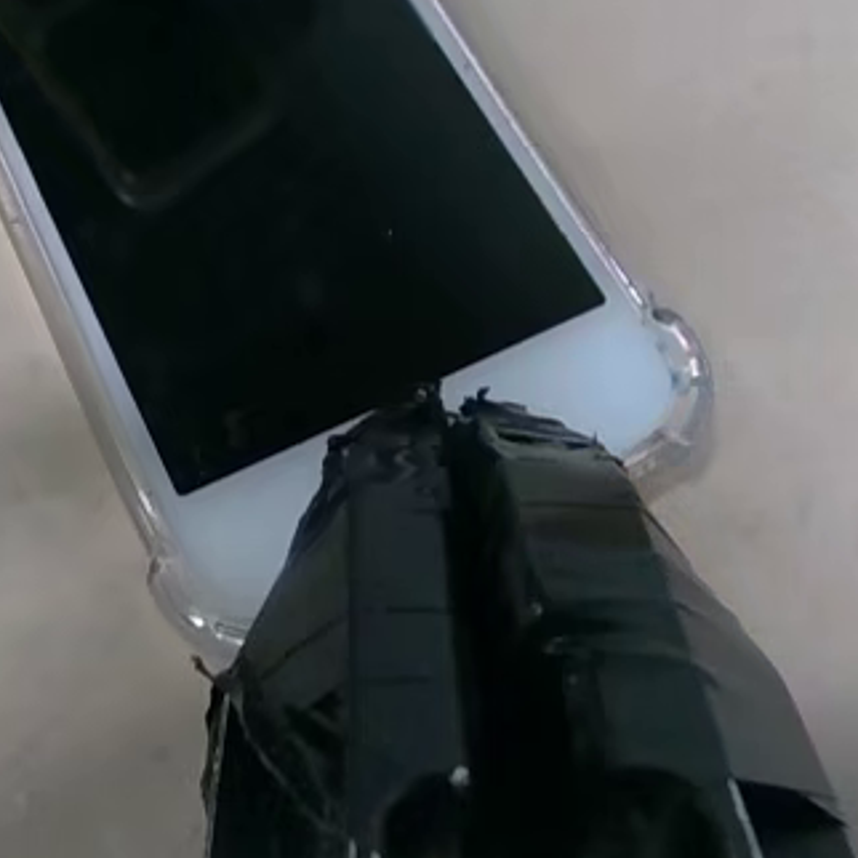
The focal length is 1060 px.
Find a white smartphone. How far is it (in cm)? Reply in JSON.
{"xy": [281, 211], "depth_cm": 11.5}
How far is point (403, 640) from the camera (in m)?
0.062
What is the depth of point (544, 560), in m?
0.067
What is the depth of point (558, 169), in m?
0.118
